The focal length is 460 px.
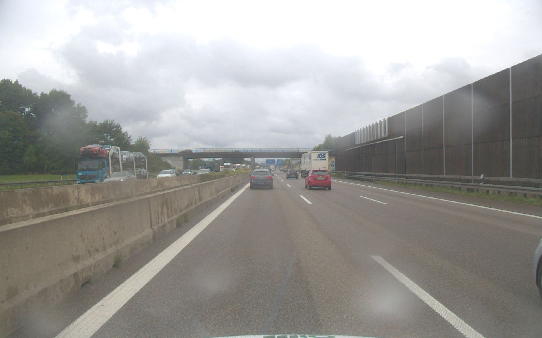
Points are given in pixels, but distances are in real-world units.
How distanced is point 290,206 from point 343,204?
241 centimetres

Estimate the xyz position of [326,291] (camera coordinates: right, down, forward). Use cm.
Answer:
(64, 150, 570)

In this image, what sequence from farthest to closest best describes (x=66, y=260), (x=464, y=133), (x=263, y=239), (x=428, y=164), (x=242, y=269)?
(x=428, y=164) > (x=464, y=133) > (x=263, y=239) > (x=242, y=269) > (x=66, y=260)

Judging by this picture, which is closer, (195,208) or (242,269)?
(242,269)

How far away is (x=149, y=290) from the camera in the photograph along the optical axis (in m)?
5.76

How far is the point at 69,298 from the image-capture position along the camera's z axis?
5169mm

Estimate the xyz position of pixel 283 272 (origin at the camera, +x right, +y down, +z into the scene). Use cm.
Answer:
(12, 149, 671)

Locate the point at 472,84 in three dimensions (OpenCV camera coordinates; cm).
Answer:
(1362, -541, 3151)

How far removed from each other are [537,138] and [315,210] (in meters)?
14.5

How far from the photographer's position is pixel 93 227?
6.22 metres

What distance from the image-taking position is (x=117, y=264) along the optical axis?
22.6 feet

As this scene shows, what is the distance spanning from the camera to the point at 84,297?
530 centimetres

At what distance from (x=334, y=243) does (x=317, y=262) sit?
2062 mm

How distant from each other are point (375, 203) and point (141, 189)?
11433 mm

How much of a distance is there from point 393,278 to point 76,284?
4183 millimetres

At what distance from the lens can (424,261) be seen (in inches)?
300

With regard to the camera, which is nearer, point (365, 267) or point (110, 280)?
point (110, 280)

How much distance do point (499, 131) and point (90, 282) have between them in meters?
27.4

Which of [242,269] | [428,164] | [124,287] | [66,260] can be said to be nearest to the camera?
[66,260]

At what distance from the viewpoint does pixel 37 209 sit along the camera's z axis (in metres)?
12.5

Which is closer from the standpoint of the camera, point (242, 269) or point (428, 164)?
point (242, 269)

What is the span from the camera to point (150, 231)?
8.99 m

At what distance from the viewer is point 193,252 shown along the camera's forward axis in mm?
8273
